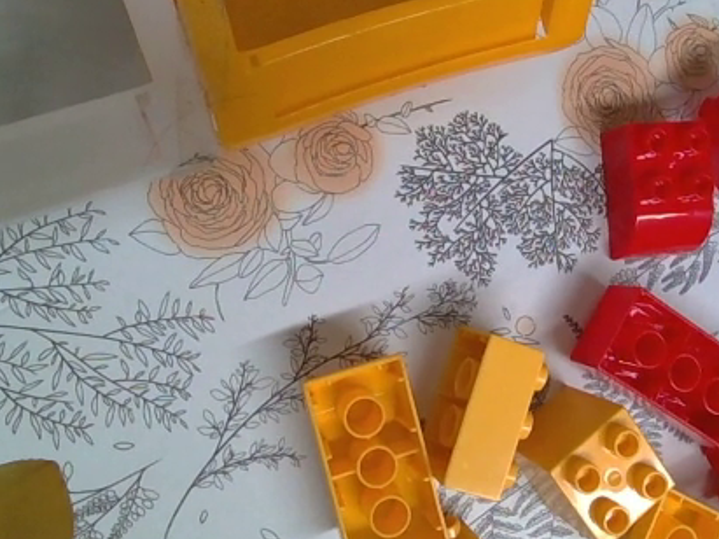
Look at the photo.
Is it the case that the spot at (490, 529) is closer to the camera than the spot at (389, 83)? Answer yes or no. no
Could you estimate how far the spot at (231, 308) is from the camera, in centimetres? Reply in plain English. The range from the camera to the spot at (231, 308) is 22.3cm.
What's the camera's distance to the spot at (123, 317), in centimetres? Reply in plain English. From the lens, the spot at (123, 317) is about 21.7cm away.
How far from the camera would you say the spot at (11, 401) is, in centimetres? Reply in plain English. The camera sees the spot at (11, 401) at a depth of 21.2cm.
How far off is the spot at (275, 406) from whoever took this picture, in centimetres? Reply in plain English. The distance between the lens and the spot at (275, 406) is 22.6cm.
Say how far the spot at (231, 308) is from the spot at (130, 317). Answer in centimetres. Reply in plain English. The Euclidean distance from the spot at (231, 308) to the spot at (130, 317) measures 3.1cm.
